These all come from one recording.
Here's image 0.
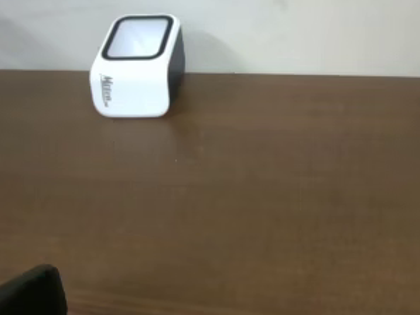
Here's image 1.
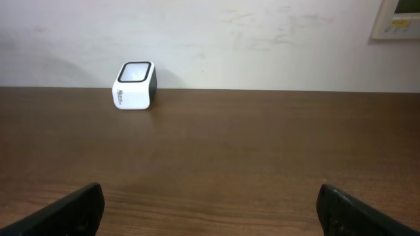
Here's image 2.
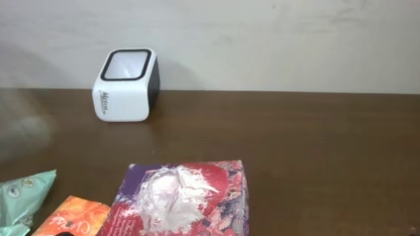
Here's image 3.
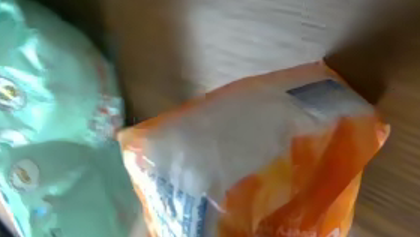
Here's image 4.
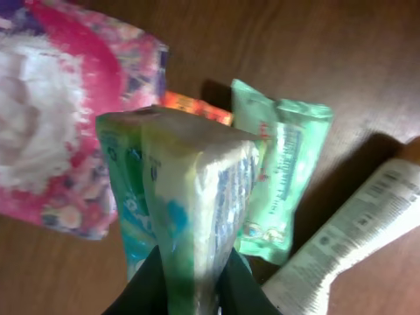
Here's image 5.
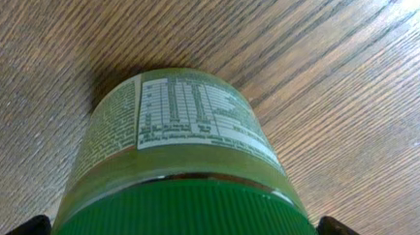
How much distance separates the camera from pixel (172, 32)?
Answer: approximately 10.8 cm
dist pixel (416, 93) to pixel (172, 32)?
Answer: approximately 10.3 cm
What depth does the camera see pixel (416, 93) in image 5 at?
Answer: approximately 13.6 cm
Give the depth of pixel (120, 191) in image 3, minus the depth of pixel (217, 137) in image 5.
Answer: 11.7 cm
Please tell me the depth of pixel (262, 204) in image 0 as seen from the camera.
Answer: approximately 39.4 cm
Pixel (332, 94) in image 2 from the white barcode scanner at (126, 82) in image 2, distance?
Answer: approximately 37.0 cm
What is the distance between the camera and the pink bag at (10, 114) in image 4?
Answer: approximately 14.7 cm
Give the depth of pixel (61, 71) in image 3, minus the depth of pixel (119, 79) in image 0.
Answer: -37.8 cm
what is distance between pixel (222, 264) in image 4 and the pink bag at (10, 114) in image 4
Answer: approximately 14.4 cm
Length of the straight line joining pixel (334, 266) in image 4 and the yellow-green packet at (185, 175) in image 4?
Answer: approximately 19.2 cm
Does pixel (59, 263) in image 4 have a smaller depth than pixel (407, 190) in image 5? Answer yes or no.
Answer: no
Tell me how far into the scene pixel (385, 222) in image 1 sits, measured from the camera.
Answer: approximately 6.2 cm
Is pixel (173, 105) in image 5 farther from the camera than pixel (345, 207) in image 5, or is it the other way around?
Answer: pixel (345, 207) in image 5
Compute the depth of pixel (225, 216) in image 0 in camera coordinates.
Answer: approximately 38.6 cm
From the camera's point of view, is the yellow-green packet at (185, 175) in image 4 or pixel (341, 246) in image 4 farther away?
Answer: pixel (341, 246) in image 4
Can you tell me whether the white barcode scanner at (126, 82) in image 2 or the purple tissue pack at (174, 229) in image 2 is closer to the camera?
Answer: the purple tissue pack
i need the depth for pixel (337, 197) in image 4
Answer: approximately 25.1 cm
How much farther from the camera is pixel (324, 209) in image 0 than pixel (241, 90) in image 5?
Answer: 25.2 cm
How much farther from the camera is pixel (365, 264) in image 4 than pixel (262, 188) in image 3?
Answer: 18.6 cm
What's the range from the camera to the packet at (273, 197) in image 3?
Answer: approximately 8.2 cm
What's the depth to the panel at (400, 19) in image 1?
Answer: approximately 50.2 cm
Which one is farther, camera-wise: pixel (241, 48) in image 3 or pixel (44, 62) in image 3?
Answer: pixel (44, 62) in image 3
